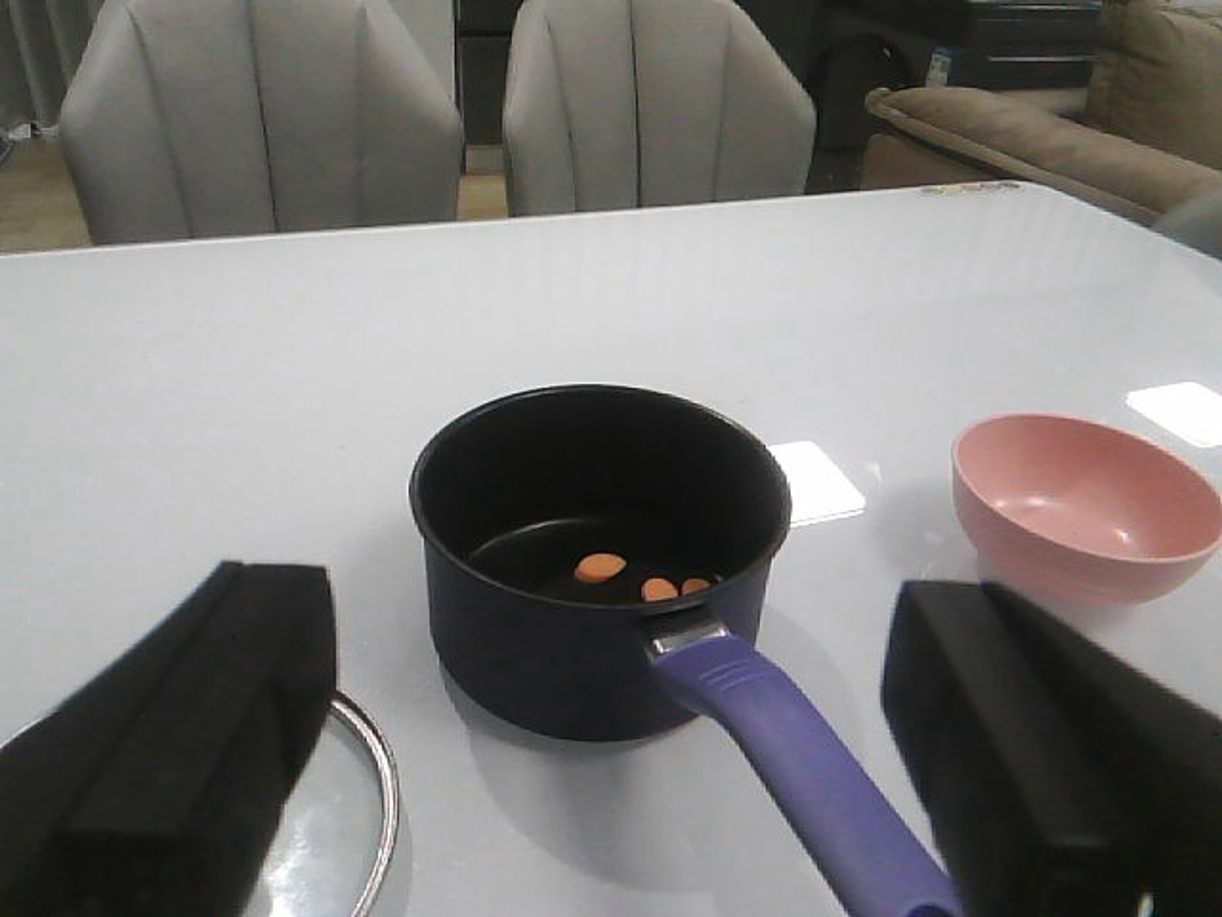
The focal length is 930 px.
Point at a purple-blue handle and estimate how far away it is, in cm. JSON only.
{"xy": [867, 854], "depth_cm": 26.1}
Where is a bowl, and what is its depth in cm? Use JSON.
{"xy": [1075, 511], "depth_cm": 54.3}
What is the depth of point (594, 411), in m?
0.49
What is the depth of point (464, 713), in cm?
41.5
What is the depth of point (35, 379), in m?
0.64
